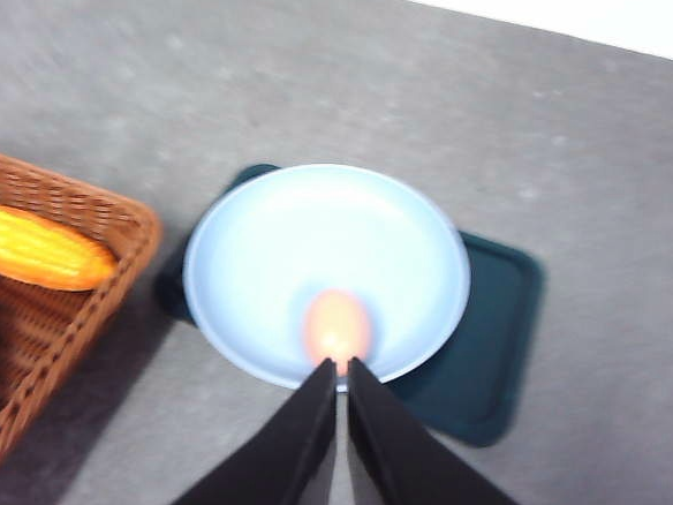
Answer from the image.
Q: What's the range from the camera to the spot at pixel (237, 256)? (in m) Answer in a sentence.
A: From the viewpoint of this photo, the spot at pixel (237, 256) is 0.40 metres away.
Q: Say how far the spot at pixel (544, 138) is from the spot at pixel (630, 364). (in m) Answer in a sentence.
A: The 3D distance between the spot at pixel (544, 138) and the spot at pixel (630, 364) comes to 0.24 metres.
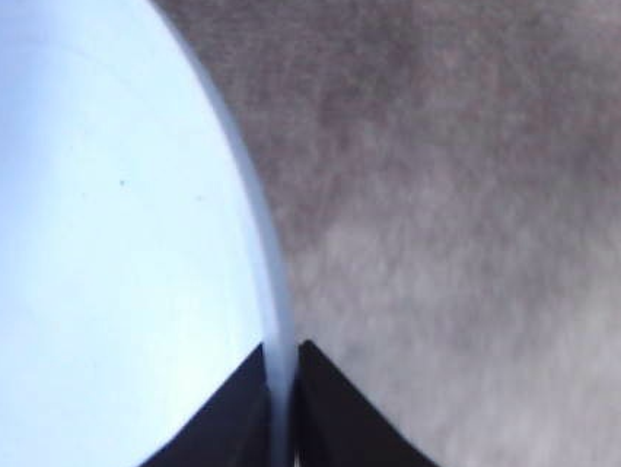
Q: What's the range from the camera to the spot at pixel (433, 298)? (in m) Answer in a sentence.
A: From the viewpoint of this photo, the spot at pixel (433, 298) is 0.20 metres away.
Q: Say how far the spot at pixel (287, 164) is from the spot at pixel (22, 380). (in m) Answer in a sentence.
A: The 3D distance between the spot at pixel (287, 164) and the spot at pixel (22, 380) comes to 0.10 metres.
